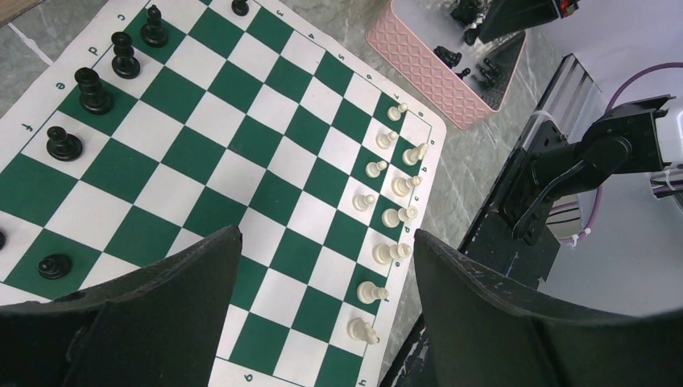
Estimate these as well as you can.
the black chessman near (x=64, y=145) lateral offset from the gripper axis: left: 17.7 cm
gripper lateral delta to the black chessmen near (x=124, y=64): left: 15.7 cm
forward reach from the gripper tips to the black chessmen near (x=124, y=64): 15.6 cm
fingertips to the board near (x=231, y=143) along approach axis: 13.7 cm
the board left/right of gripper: left
